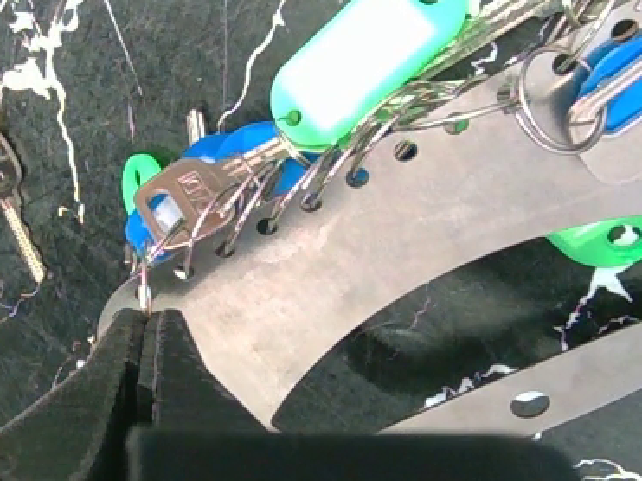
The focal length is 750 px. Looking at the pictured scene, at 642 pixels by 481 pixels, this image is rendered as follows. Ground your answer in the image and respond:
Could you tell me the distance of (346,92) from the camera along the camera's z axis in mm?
166

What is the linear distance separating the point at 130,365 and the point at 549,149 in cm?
9.0

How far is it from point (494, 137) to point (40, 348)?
183 mm

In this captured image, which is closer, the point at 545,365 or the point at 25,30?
the point at 545,365

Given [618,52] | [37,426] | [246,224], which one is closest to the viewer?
[37,426]

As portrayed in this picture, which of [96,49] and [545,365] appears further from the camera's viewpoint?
[96,49]

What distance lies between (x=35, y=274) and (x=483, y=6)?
0.547 ft

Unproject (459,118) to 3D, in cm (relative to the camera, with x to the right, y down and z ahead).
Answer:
(2.6, -2.4, 15.4)

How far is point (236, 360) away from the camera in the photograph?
16.9 centimetres

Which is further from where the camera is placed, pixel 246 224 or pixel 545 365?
pixel 545 365

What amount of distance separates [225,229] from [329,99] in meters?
0.037

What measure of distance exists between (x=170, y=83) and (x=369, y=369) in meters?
0.095

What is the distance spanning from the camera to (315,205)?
163mm

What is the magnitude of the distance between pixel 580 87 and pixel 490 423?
0.286 feet

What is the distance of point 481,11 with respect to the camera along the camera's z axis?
0.166m

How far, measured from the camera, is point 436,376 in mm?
204

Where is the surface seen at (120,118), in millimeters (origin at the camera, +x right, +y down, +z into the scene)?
(-58, -35, 211)

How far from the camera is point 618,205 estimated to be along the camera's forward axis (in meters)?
0.155

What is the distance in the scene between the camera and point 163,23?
0.195m

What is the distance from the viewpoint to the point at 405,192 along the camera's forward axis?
0.161m

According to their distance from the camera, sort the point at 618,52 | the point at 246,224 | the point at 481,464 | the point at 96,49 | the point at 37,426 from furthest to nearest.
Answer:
the point at 96,49, the point at 246,224, the point at 618,52, the point at 37,426, the point at 481,464

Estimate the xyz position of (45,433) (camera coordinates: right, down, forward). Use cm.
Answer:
(-3.0, 2.1, 7.9)

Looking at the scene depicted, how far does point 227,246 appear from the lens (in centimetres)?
16.1
